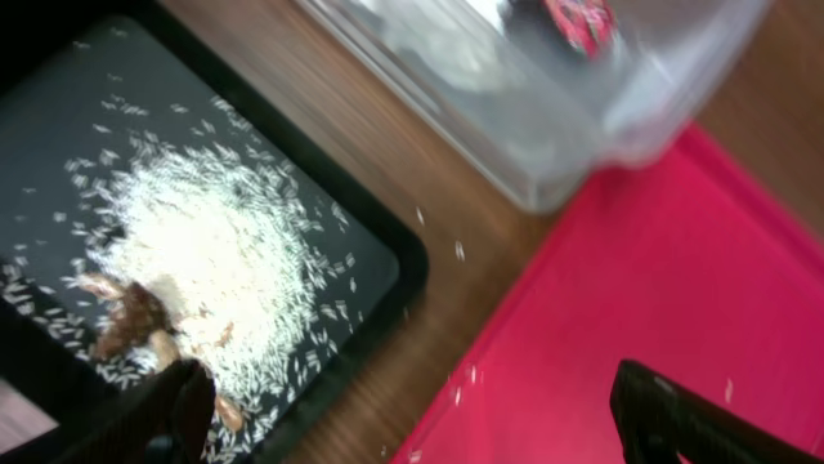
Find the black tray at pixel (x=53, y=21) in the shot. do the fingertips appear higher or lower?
The fingertips are lower in the shot.
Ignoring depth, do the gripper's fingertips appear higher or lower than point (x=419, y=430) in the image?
The gripper's fingertips are higher in the image.
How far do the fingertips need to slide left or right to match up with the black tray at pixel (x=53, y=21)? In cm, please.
From here, 21.1 cm to the left.
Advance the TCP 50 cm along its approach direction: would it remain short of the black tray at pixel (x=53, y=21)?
No.
